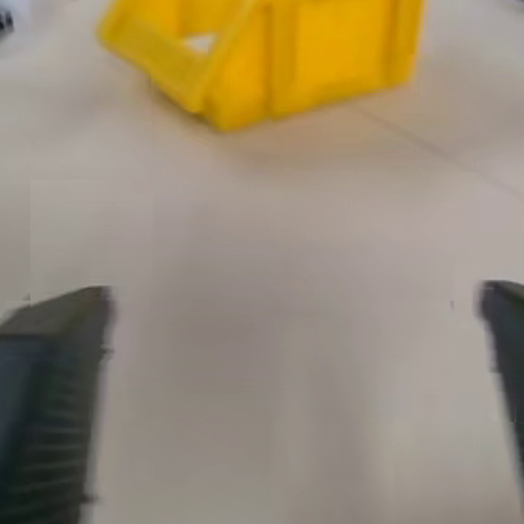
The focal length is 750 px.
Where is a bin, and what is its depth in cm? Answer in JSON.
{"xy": [254, 25], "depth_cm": 39.8}
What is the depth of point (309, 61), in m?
0.435
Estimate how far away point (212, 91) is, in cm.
40.8
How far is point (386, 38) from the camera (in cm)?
46.5
